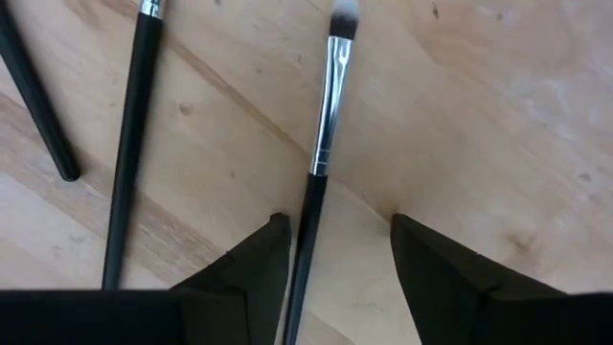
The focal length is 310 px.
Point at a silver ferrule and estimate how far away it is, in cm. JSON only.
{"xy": [339, 44], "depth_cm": 8.3}
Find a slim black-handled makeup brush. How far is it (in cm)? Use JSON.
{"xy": [309, 219], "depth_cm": 9.8}
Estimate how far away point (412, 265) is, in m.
0.086
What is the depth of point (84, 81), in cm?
8.2
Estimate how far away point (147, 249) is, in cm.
9.9
